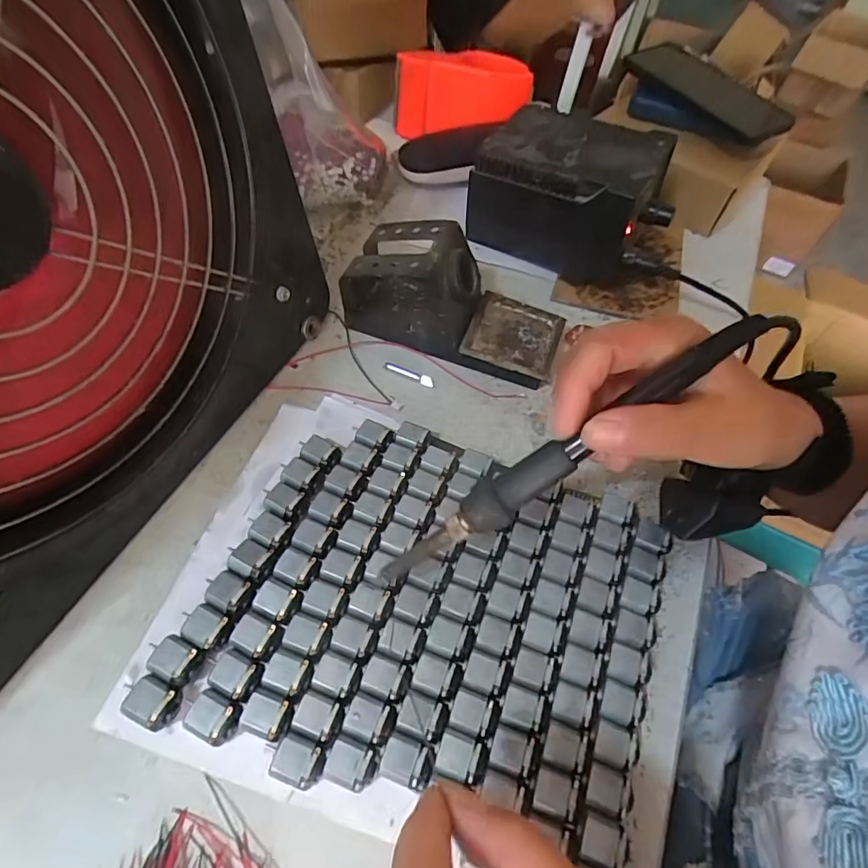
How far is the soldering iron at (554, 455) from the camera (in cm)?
22.0
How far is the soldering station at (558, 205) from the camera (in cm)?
44.5
